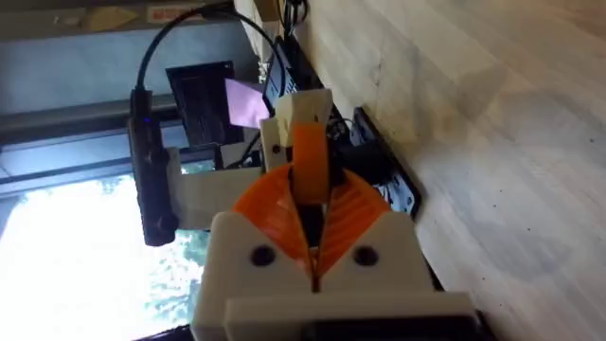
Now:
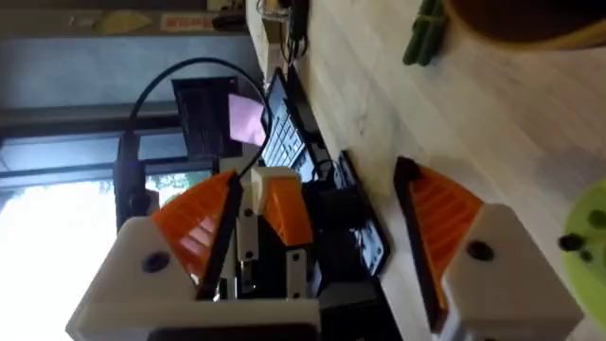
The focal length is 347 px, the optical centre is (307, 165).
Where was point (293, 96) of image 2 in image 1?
[296, 63]
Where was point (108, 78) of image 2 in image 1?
[100, 75]
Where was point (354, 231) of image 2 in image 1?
[379, 187]
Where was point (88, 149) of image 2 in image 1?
[88, 148]
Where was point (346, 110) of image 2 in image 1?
[357, 64]
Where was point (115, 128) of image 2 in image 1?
[113, 125]
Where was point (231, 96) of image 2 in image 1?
[228, 80]
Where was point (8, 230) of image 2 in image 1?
[17, 238]
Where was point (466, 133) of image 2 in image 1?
[505, 50]
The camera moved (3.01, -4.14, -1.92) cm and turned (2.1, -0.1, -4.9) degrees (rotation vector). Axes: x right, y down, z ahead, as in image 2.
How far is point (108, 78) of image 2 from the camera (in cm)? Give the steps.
Same point in image 1: (100, 75)
Lens distortion: small
With the camera's turn undone = (100, 75) rotated by (-2.1, 0.1, 4.9) degrees = (111, 71)
Parallax in y = 71 - 78 = -7 px, too small to triangulate
Depth by eye ~ 270.5 cm
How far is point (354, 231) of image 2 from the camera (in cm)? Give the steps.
Same point in image 1: (379, 187)
Lens distortion: small
With the camera's turn undone = (379, 187) rotated by (-2.1, 0.1, 4.9) degrees = (377, 206)
Parallax in y = 206 - 231 = -25 px
Pixels from centre = 206 - 165 = 41 px
Depth = (focal length * move down - pixels from centre * move ahead) / parallax = (347 * (-4.14) - 41 * (-1.92)) / (-25) = (-1436.58 - (-78.72)) / (-25) = -1357.86 / (-25) = 54.3 cm
